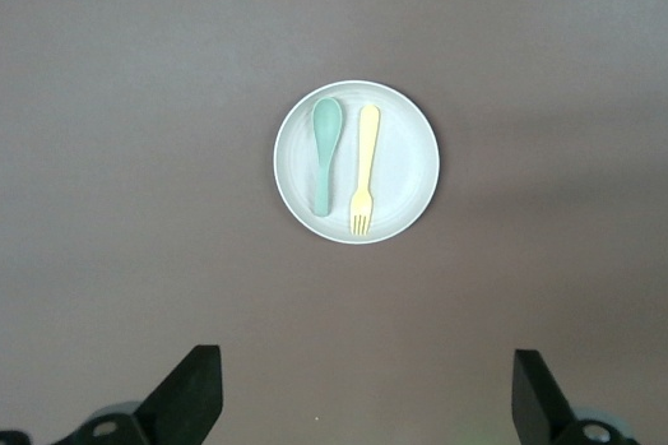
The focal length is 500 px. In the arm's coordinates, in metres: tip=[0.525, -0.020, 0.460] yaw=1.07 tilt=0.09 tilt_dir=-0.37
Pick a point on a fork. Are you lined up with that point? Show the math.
Fork: pixel (365, 167)
Going straight down, the gripper lands at: (386, 176)
Error right in the image ≈ -0.025 m
Error up in the image ≈ 0.012 m
Image right, in the arm's axes = (cos(yaw), sin(yaw)) = (cos(1.07), sin(1.07)) = (0.480, 0.877)
Image up, in the arm's axes = (-sin(yaw), cos(yaw)) = (-0.877, 0.480)
Move = error right · image right + error up · image up = -0.025 · (0.480, 0.877) + 0.012 · (-0.877, 0.480) = (-0.023, -0.016) m
New position = tip + move = (0.525, -0.020) + (-0.023, -0.016) = (0.502, -0.036) m
Length of the move = √((-0.023)² + (-0.016)²) = 0.028 m
Lined up (within 0.02 m)? 0.028 ≥ 0.02, so no
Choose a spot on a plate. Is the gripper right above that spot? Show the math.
Plate: pixel (408, 154)
Going straight down, the gripper lands at: (386, 176)
Error right in the image ≈ 0.028 m
Error up in the image ≈ 0.027 m
Image right, in the arm's axes = (cos(yaw), sin(yaw)) = (cos(1.07), sin(1.07)) = (0.480, 0.877)
Image up, in the arm's axes = (-sin(yaw), cos(yaw)) = (-0.877, 0.480)
Move = error right · image right + error up · image up = 0.028 · (0.480, 0.877) + 0.027 · (-0.877, 0.480) = (-0.010, 0.038) m
New position = tip + move = (0.525, -0.020) + (-0.010, 0.038) = (0.515, 0.018) m
Length of the move = √((-0.010)² + 0.038²) = 0.039 m
Lined up (within 0.02 m)? 0.039 ≥ 0.02, so no
